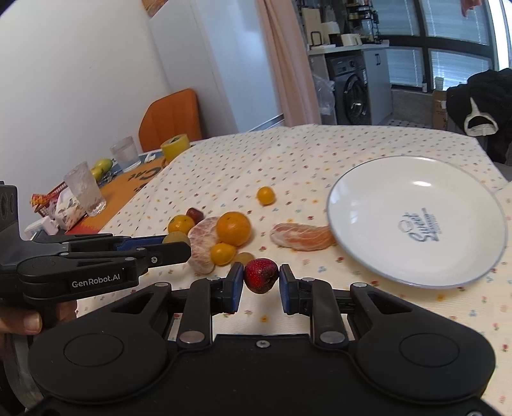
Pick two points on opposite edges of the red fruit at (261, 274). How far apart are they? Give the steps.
Real span ≈ 2.1 cm
Opposite edges: (261, 258), (261, 293)
Apparent span = 293 - 258 = 35 px
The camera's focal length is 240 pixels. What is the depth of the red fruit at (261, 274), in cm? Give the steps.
Distance = focal length * real span / apparent span = 240 * 2.1 / 35 = 14.4 cm
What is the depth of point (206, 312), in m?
0.070
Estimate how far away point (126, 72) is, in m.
1.035
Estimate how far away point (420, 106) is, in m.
1.998
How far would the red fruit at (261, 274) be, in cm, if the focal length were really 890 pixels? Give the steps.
Distance = focal length * real span / apparent span = 890 * 2.1 / 35 = 53.4 cm
